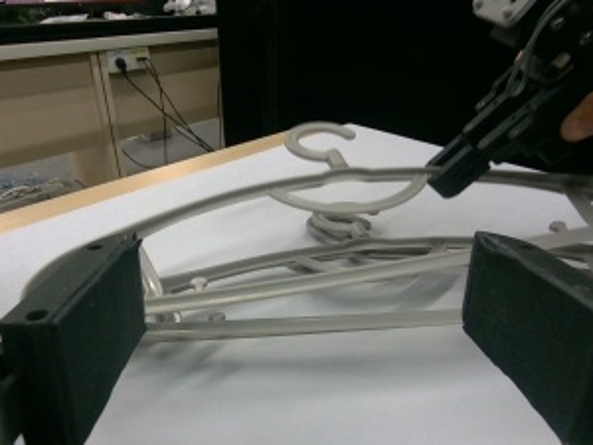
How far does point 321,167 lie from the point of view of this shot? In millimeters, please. It's 554 millimeters away.
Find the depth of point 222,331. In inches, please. About 10.1 inches from the camera.
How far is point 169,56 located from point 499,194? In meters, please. ~1.473 meters
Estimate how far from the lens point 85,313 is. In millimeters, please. 72 millimeters or so.
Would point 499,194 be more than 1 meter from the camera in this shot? No.
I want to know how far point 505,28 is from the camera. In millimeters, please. That's 268 millimeters.
